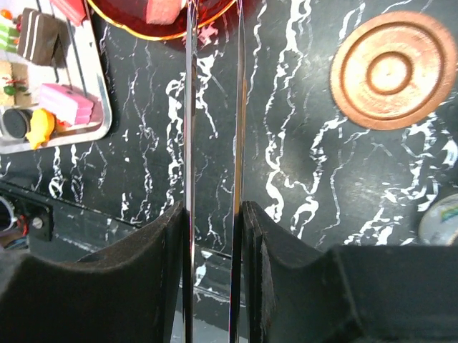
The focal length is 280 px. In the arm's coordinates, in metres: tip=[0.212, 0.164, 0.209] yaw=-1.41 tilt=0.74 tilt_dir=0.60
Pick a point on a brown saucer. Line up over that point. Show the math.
Brown saucer: pixel (393, 73)
Where the gripper would land: (279, 153)
Gap right in the image ~ 0.109 m
Gap up in the image ~ 0.087 m
Image right, in the arm's axes = (cos(yaw), sin(yaw)) = (cos(-1.41), sin(-1.41)) = (0.160, -0.987)
Image up, in the arm's axes = (-sin(yaw), cos(yaw)) = (0.987, 0.160)
Move = gap right * image right + gap up * image up = 0.109 * (0.160, -0.987) + 0.087 * (0.987, 0.160) = (0.103, -0.094) m
Goal = tip + move = (0.212, 0.164) + (0.103, -0.094) = (0.315, 0.070) m
Length of the move = sqrt(0.103**2 + (-0.094)**2) = 0.139 m
Lined up already (within 0.02 m)? 0.139 >= 0.02, so no
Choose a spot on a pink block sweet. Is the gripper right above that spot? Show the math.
Pink block sweet: pixel (70, 107)
Where the gripper would land: (279, 153)
Gap right in the image ~ -0.274 m
Gap up in the image ~ 0.053 m
Image right, in the arm's axes = (cos(yaw), sin(yaw)) = (cos(-1.41), sin(-1.41)) = (0.160, -0.987)
Image up, in the arm's axes = (-sin(yaw), cos(yaw)) = (0.987, 0.160)
Move = gap right * image right + gap up * image up = -0.274 * (0.160, -0.987) + 0.053 * (0.987, 0.160) = (0.008, 0.279) m
Goal = tip + move = (0.212, 0.164) + (0.008, 0.279) = (0.220, 0.443) m
Length of the move = sqrt(0.008**2 + 0.279**2) = 0.279 m
Lined up (within 0.02 m)? 0.279 >= 0.02, so no
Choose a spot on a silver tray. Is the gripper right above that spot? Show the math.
Silver tray: pixel (83, 73)
Where the gripper would land: (279, 153)
Gap right in the image ~ -0.275 m
Gap up in the image ~ 0.099 m
Image right, in the arm's axes = (cos(yaw), sin(yaw)) = (cos(-1.41), sin(-1.41)) = (0.160, -0.987)
Image up, in the arm's axes = (-sin(yaw), cos(yaw)) = (0.987, 0.160)
Move = gap right * image right + gap up * image up = -0.275 * (0.160, -0.987) + 0.099 * (0.987, 0.160) = (0.054, 0.287) m
Goal = tip + move = (0.212, 0.164) + (0.054, 0.287) = (0.266, 0.451) m
Length of the move = sqrt(0.054**2 + 0.287**2) = 0.292 m
Lined up (within 0.02 m)? 0.292 >= 0.02, so no
